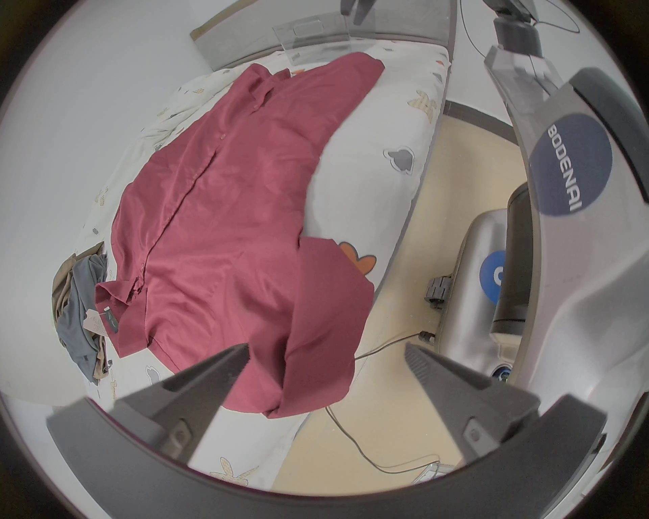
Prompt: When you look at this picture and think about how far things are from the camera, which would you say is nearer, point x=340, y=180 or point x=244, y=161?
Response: point x=340, y=180

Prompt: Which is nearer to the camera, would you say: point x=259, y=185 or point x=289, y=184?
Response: point x=289, y=184

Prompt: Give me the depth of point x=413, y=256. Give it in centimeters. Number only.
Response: 47.6

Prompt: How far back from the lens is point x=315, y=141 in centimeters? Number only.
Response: 18.3

